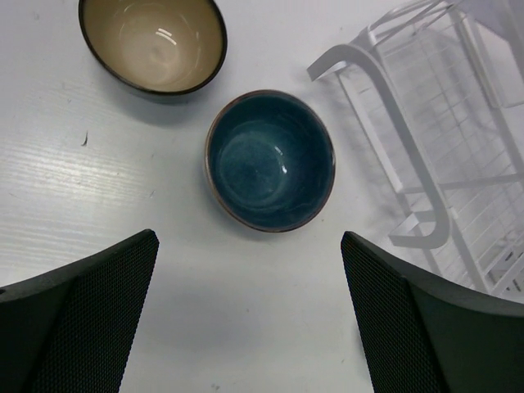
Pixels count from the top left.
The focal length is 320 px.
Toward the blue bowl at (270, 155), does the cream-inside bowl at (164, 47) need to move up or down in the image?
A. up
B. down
B.
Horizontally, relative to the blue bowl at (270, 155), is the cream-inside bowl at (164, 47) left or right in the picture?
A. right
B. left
B.
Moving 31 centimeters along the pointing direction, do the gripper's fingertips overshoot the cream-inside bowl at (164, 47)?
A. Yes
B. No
A.
